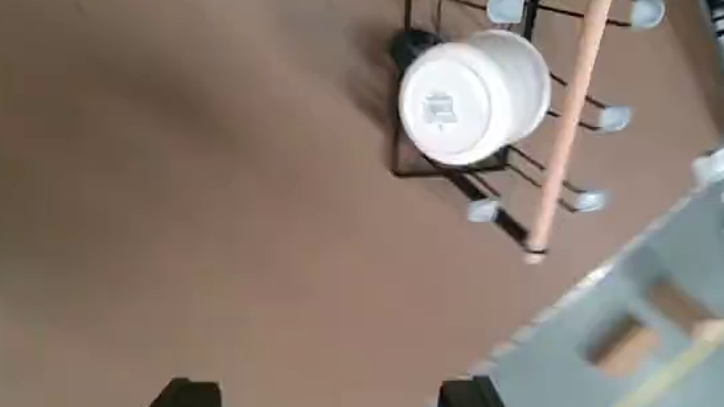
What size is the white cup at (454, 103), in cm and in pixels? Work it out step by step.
Actual size: about 12.7 cm
Opposite edges: (404, 129), (544, 60)
Size in pixels = sqrt((544 - 404)^2 + (129 - 60)^2) = 156 px
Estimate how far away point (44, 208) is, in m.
0.458
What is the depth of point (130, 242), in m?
0.498
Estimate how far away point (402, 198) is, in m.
0.565
